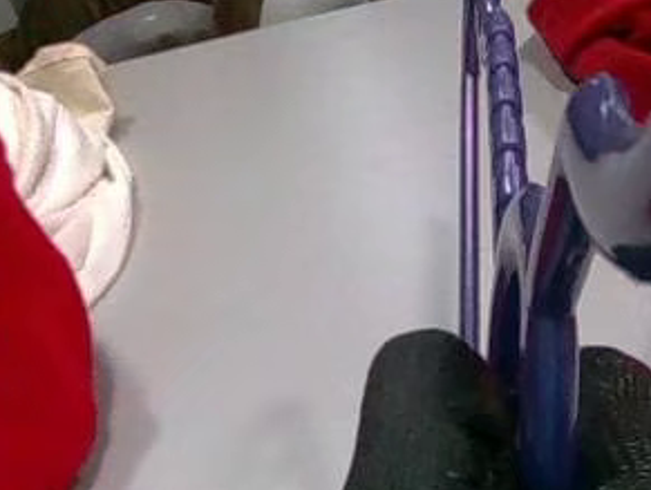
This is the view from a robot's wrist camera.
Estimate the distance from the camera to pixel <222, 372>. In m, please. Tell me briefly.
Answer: Maybe 0.295 metres.
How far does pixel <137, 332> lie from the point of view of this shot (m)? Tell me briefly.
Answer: Somewhere near 0.338 metres.
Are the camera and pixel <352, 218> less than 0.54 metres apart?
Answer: yes
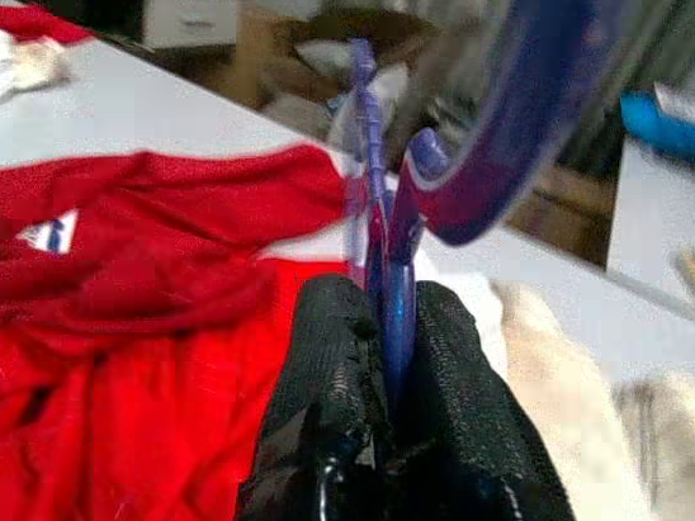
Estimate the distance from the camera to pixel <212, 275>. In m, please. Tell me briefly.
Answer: Maybe 0.312 metres.
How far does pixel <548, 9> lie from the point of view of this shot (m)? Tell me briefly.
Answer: Somewhere near 0.041 metres.
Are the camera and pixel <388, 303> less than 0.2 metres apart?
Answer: yes
